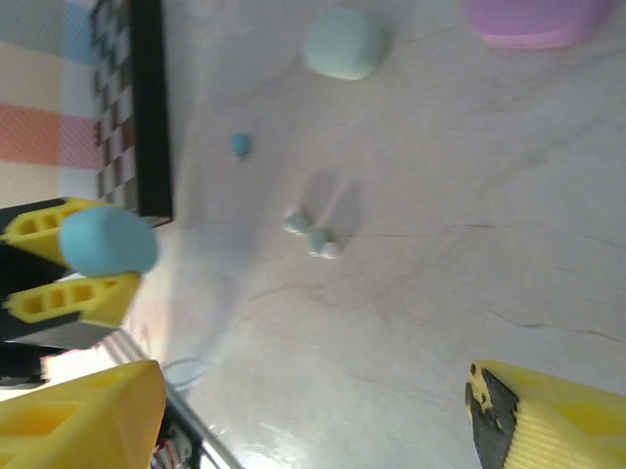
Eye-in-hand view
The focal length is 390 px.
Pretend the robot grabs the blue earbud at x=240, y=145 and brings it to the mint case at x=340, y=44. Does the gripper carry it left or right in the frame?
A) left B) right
B)
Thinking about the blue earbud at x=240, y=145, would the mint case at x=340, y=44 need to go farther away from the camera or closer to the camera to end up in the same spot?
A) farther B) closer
A)
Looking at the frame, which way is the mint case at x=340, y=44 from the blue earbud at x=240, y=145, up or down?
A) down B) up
B)
